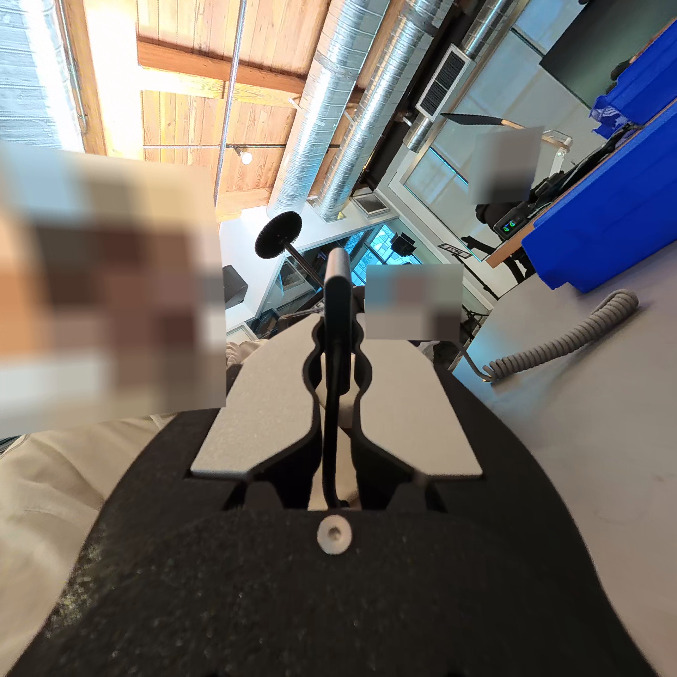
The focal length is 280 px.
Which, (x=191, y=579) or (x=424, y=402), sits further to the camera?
(x=424, y=402)

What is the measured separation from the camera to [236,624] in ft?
0.131

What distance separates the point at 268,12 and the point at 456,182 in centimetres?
341.7

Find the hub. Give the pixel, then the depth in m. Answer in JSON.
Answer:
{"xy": [339, 311], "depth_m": 0.111}

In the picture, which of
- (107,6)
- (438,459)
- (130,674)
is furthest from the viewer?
(107,6)

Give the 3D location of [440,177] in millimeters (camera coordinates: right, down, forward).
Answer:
(1701, -2682, 4733)

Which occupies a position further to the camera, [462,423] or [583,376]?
[583,376]

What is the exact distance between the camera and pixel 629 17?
229.6 centimetres

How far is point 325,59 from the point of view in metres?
2.359

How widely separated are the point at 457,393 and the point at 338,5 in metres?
3.263

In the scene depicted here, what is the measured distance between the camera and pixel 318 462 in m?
0.079

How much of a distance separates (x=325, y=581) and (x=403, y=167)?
5.767 m

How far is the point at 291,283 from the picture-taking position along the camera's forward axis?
15.095 feet

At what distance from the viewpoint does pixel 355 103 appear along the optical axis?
347.4cm

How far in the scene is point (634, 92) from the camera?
545 millimetres

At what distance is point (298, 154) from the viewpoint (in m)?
2.947

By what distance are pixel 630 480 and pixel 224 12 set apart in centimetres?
333.1

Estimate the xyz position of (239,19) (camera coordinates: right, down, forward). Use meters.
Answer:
(-0.634, -2.044, 1.822)
